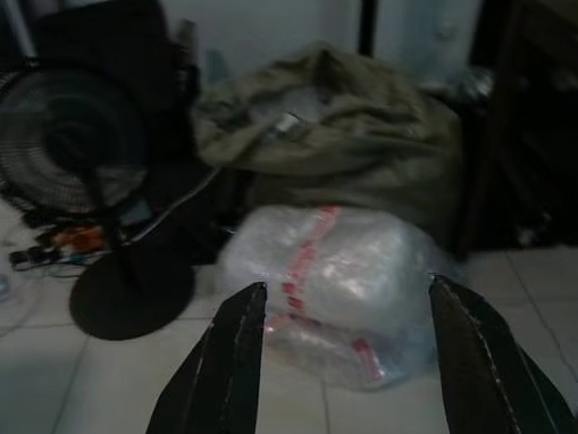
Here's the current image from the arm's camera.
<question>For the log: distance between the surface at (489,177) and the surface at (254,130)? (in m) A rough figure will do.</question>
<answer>The distance of the surface at (489,177) from the surface at (254,130) is about 0.57 metres.</answer>
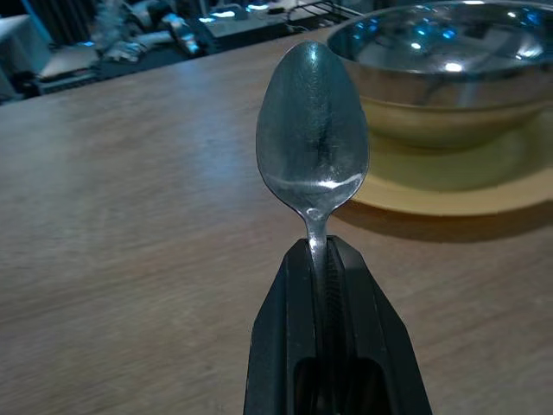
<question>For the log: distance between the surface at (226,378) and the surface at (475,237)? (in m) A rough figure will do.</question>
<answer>The distance of the surface at (226,378) from the surface at (475,237) is about 0.15 metres.</answer>
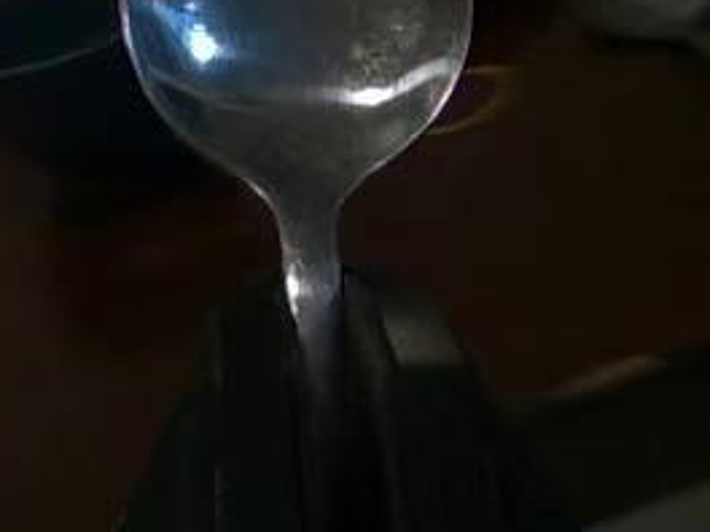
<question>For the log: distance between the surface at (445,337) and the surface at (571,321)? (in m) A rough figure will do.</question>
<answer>The distance of the surface at (445,337) from the surface at (571,321) is about 0.21 metres.</answer>
